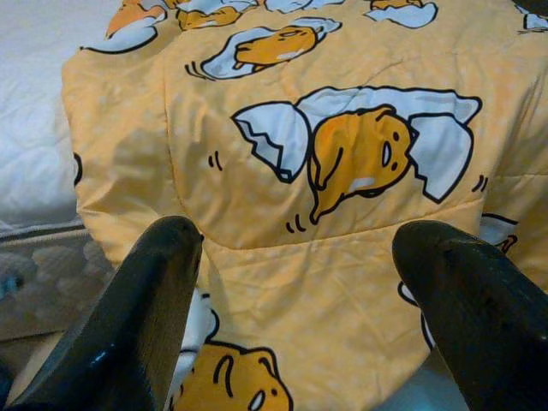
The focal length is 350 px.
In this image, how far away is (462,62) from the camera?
0.49 m

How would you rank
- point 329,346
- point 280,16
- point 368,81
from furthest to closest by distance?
point 280,16 > point 368,81 > point 329,346

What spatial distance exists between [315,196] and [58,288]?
1.341 ft

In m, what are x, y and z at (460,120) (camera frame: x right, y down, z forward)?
(0.244, -0.110, 0.441)

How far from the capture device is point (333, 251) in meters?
0.45

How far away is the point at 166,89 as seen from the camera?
444mm

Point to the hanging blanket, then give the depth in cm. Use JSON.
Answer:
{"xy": [342, 213], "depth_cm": 45.1}

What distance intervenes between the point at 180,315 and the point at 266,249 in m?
0.36

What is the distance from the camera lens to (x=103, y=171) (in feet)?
1.30

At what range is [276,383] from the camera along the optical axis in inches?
15.01

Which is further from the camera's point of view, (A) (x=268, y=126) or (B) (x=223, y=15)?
(B) (x=223, y=15)

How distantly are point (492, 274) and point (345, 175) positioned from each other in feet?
1.23

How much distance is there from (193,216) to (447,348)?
0.38 m

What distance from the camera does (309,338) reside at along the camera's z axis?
40.7 centimetres

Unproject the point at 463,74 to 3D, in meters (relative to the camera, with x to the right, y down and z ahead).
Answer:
(0.269, -0.182, 0.476)

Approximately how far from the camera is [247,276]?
432 mm

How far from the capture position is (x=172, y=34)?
589 millimetres
